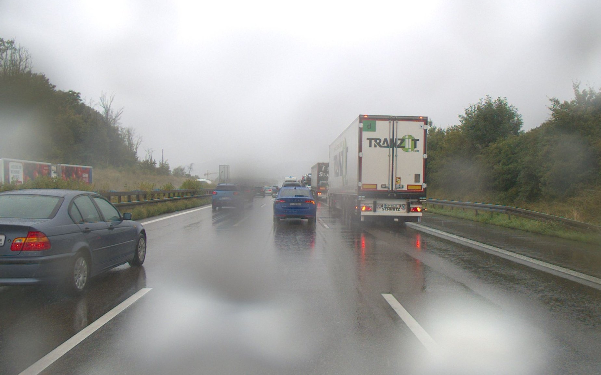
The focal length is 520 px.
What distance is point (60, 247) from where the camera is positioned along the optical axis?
6.37m

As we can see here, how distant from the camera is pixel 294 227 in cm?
2037

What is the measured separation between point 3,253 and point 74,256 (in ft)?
2.51

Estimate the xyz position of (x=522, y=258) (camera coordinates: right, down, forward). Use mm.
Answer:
(4863, 1479, 11420)

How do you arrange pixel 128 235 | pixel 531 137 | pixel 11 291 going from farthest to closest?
pixel 531 137 > pixel 128 235 > pixel 11 291

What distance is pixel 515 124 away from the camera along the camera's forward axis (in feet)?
120

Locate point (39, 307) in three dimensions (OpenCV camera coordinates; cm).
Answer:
(-304, 133, 614)

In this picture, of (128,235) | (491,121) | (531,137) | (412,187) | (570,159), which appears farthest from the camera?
(491,121)

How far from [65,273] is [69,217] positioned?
0.65 metres

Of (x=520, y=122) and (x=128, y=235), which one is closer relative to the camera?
(x=128, y=235)

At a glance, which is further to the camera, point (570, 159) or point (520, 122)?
point (520, 122)

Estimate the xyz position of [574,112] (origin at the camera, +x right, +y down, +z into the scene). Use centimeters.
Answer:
(1311, -342, 2489)

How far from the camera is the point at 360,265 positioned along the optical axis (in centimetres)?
1931

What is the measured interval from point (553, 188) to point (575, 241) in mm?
9973

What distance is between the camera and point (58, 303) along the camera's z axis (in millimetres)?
6315

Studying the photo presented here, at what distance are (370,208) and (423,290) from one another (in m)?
3.50

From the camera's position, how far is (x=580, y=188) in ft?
78.0

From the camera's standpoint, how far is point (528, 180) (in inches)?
1095

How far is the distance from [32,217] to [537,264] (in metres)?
9.23

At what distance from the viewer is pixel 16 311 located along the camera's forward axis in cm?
610

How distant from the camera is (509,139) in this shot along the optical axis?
33007mm

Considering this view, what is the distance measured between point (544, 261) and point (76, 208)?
909cm

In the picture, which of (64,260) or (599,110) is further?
(599,110)
